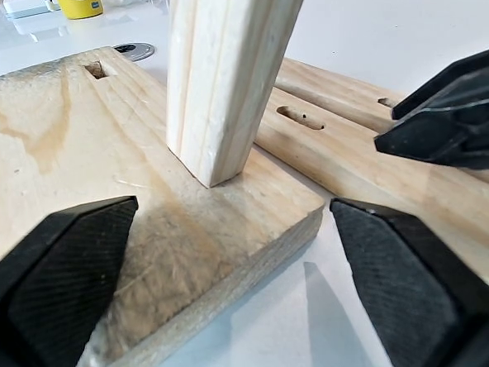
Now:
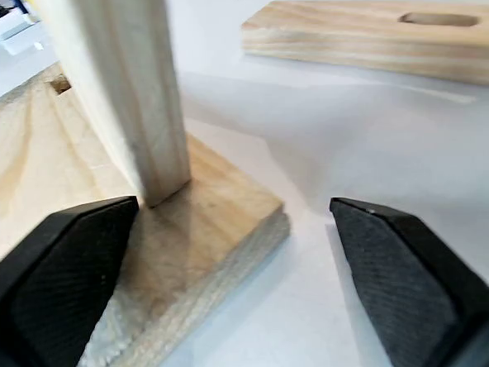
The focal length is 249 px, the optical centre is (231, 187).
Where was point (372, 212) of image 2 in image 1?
on the gripper
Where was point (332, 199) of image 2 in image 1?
on the gripper
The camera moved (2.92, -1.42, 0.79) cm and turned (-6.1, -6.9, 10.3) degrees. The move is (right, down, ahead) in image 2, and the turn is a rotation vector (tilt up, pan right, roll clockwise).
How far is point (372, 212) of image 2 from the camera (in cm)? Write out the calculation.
Same point in image 1: it moves with the camera, so can't triangulate
Depth by eye ~ 7.2 cm
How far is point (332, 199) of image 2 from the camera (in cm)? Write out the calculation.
Same point in image 1: it moves with the camera, so can't triangulate
Depth by eye ~ 9.4 cm
